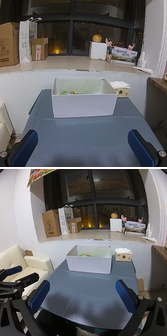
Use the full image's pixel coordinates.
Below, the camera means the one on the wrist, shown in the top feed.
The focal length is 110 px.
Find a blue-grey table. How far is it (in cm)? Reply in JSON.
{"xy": [85, 144], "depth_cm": 37.2}
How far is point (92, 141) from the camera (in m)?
0.39
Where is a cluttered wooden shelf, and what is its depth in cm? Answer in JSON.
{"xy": [162, 86], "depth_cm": 64.3}
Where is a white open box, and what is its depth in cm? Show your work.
Position in the image: (84, 104)
Edge pixels: (51, 97), (117, 95)
Span in the image = sqrt((117 - 51)**2 + (97 - 95)**2) = 66 px
Physical span ~ 28.1 cm
Distance = focal length * physical span / span in the image = 110 * 28.1 / 66 = 46.8 cm
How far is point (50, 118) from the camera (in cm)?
47.5
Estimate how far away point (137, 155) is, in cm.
8.4
